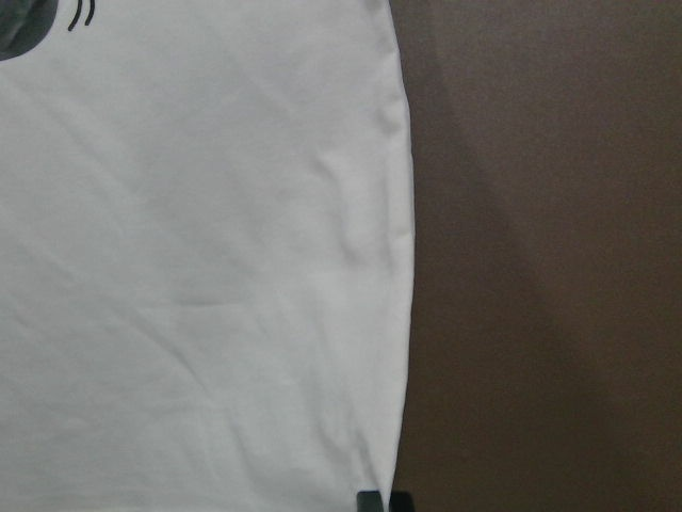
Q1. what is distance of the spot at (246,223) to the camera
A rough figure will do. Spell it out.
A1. Twenty-four centimetres

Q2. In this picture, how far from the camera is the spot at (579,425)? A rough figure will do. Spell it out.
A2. Twenty-one centimetres

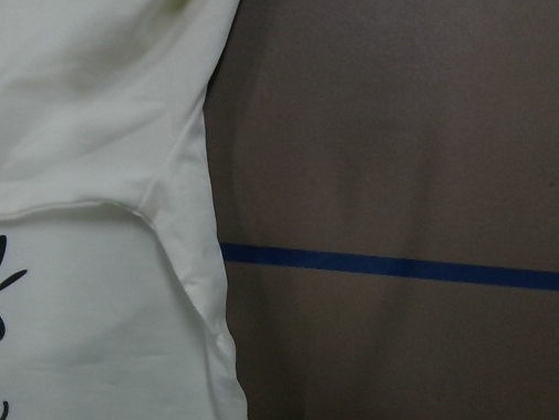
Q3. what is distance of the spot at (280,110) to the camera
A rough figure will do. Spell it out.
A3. Twenty-eight centimetres

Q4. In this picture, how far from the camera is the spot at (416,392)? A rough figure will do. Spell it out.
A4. Twenty-eight centimetres

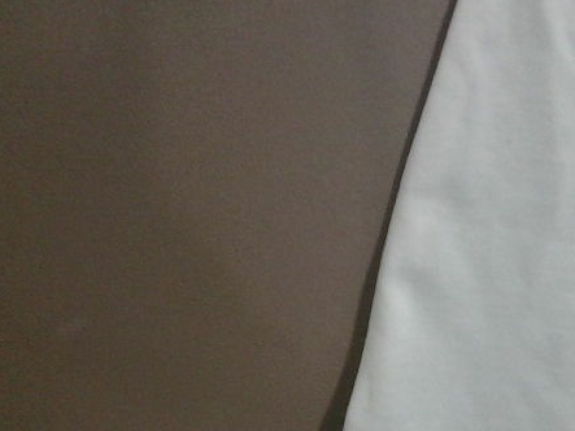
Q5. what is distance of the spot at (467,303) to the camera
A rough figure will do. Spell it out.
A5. Sixteen centimetres

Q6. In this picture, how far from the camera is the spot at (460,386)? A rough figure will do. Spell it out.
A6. Sixteen centimetres

